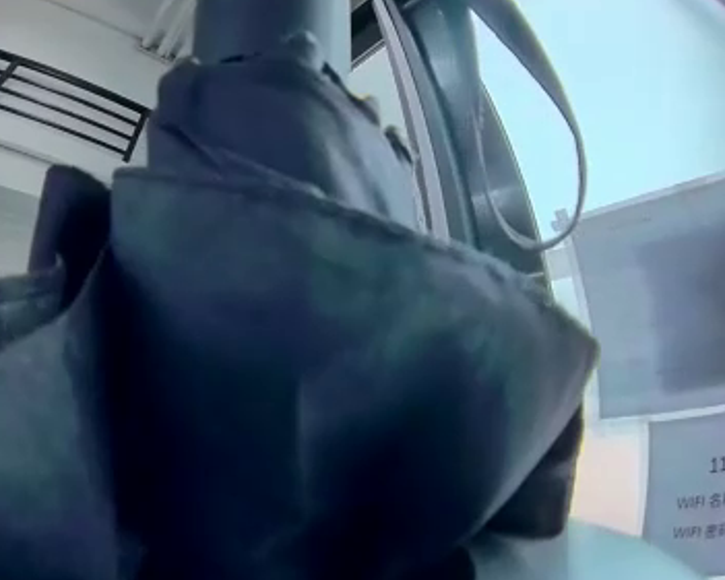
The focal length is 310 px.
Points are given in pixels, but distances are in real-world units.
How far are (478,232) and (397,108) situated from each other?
553mm

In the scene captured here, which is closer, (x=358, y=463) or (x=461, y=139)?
(x=358, y=463)

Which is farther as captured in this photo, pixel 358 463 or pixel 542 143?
pixel 542 143

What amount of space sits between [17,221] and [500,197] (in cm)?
336.6

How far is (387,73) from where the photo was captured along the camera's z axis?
3.207ft

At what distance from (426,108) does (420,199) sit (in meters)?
0.238

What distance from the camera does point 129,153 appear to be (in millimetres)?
1938

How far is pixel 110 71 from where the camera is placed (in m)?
1.905

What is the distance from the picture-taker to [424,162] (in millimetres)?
603

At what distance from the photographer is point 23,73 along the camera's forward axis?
1.250 meters

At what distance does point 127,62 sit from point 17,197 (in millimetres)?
1876

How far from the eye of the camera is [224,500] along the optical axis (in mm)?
57

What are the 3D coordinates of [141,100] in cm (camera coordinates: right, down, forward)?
(-184.8, -178.0, 209.8)

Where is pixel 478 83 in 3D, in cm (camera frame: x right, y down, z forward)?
(28.3, -46.3, 66.3)

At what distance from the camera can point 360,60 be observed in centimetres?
110.5

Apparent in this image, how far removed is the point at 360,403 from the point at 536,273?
1.703ft

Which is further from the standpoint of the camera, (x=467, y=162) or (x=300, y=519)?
(x=467, y=162)

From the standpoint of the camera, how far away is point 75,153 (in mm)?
1443

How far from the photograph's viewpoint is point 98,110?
5.748 ft

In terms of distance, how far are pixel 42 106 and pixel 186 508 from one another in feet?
9.960

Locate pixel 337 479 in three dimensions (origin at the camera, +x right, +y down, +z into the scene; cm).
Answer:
(-0.4, 4.2, 6.3)
